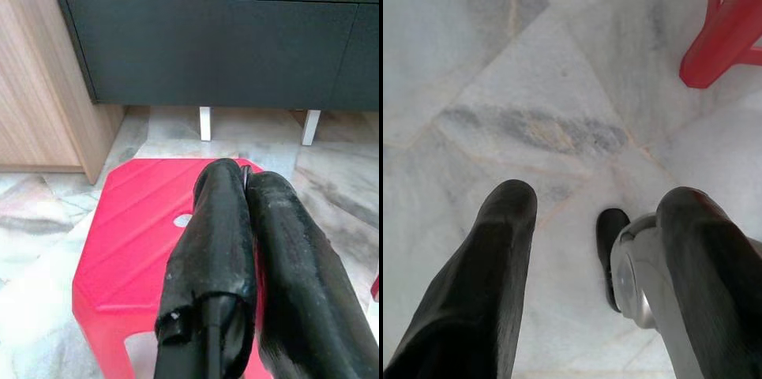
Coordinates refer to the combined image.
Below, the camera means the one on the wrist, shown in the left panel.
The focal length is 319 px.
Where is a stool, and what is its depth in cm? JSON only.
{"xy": [145, 237], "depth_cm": 41.7}
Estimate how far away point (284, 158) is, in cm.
121.2
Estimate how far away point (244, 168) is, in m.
0.094
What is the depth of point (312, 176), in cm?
114.1
